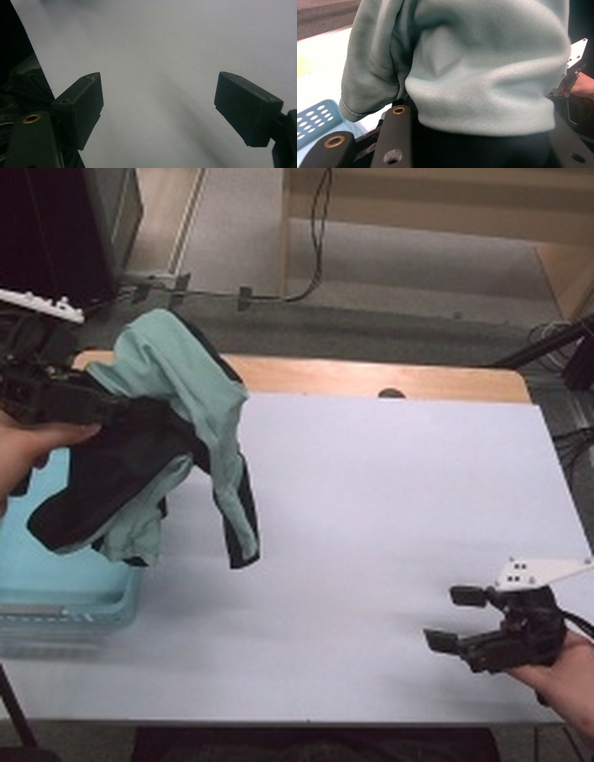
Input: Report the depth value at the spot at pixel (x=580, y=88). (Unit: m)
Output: 0.402 m
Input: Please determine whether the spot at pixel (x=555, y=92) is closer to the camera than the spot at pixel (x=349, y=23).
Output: yep
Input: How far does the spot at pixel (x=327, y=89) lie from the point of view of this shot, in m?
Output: 0.322 m
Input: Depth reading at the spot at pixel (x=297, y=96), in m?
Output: 0.298 m
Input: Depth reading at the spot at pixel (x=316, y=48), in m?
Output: 0.380 m
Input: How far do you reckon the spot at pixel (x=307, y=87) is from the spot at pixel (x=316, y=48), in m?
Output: 0.128 m
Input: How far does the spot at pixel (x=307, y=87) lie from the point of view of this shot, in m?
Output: 0.311 m
